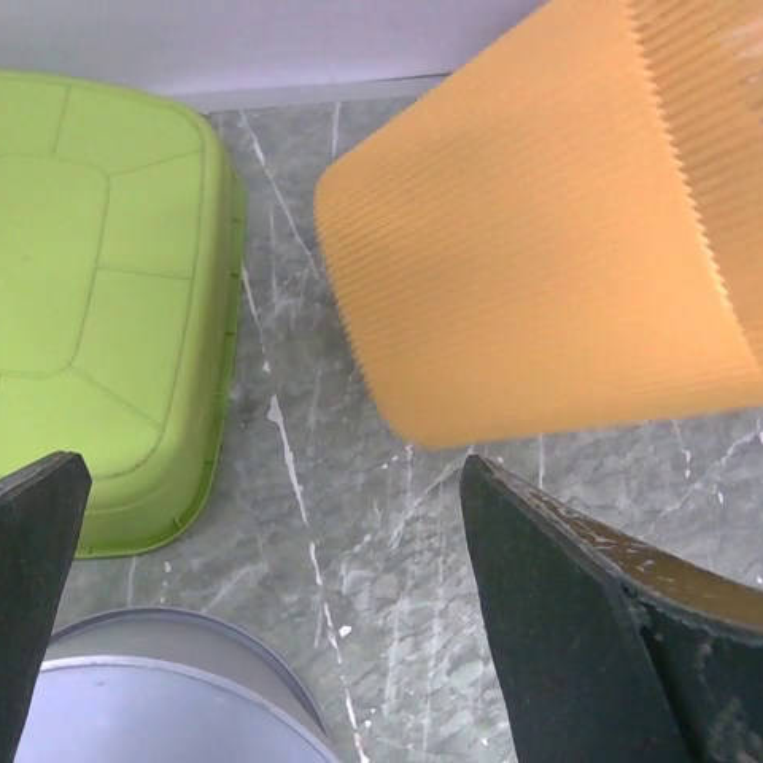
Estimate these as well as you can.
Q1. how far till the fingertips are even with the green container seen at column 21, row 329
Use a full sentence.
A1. Looking down the gripper's axis, the fingertips are behind the green container seen at column 21, row 329 by 21.6 centimeters.

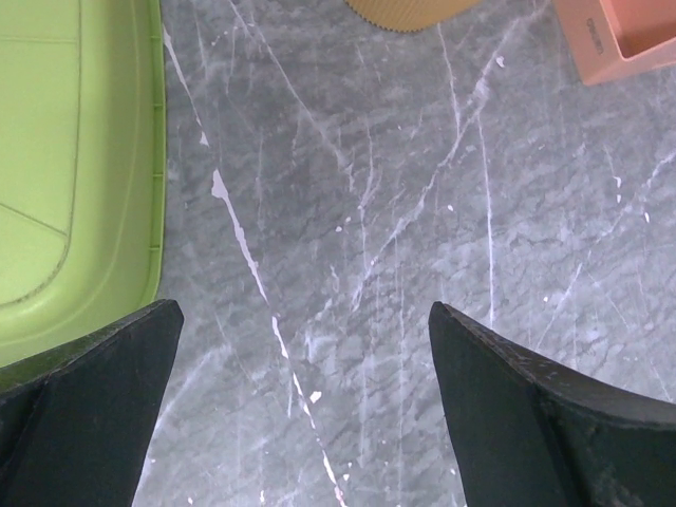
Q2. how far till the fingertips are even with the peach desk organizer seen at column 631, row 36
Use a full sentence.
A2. Looking down the gripper's axis, the fingertips are behind the peach desk organizer seen at column 631, row 36 by 33.7 centimeters.

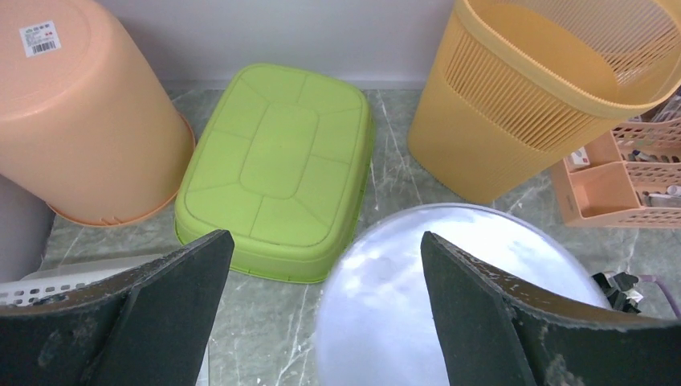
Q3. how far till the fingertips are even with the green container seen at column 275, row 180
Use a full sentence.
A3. Looking down the gripper's axis, the fingertips are behind the green container seen at column 275, row 180 by 25.0 centimeters.

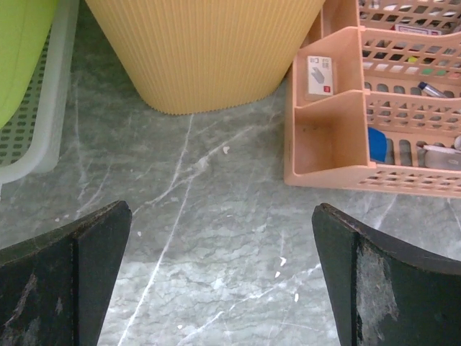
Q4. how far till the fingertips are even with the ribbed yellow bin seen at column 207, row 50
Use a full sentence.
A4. Looking down the gripper's axis, the fingertips are behind the ribbed yellow bin seen at column 207, row 50 by 17.3 centimeters.

